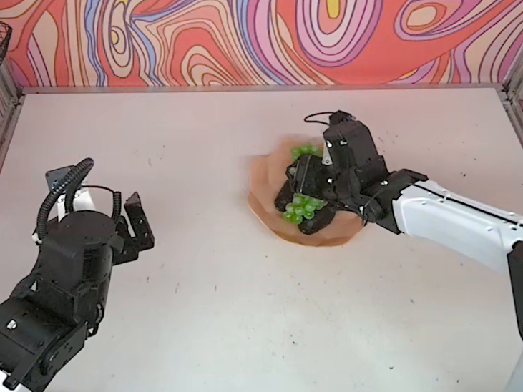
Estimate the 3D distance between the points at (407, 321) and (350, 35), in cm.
61.9
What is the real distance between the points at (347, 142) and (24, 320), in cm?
44.9
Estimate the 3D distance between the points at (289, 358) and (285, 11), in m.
0.69
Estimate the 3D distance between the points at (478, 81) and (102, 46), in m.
0.91
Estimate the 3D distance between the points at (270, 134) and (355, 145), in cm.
42.4
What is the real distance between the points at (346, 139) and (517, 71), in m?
0.74
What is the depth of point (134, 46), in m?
1.19
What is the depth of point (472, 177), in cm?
109.6
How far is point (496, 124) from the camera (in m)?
1.19
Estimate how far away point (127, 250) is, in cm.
66.2
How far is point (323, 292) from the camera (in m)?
0.93
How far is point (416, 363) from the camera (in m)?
0.85
